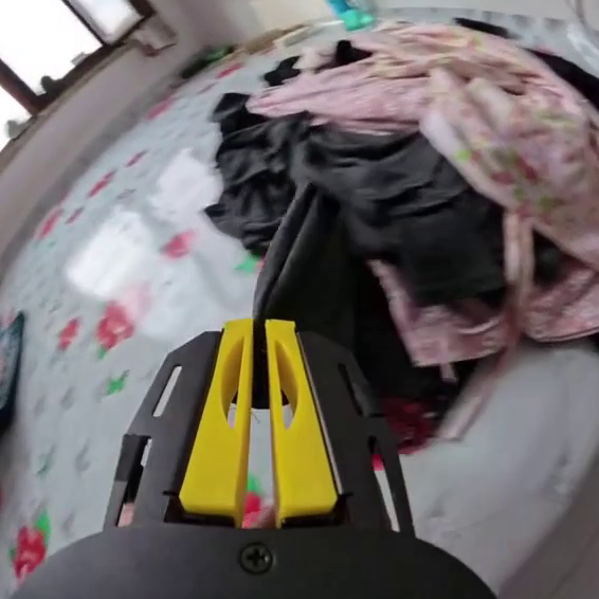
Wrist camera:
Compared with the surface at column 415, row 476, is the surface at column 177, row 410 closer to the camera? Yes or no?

Yes.

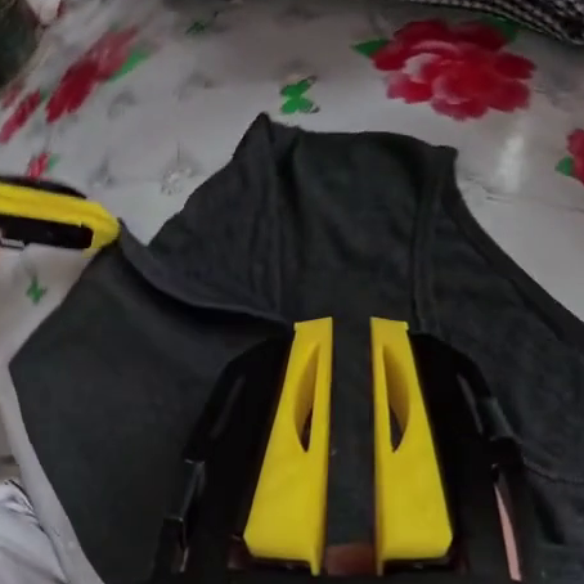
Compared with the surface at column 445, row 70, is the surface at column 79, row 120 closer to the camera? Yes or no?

No.

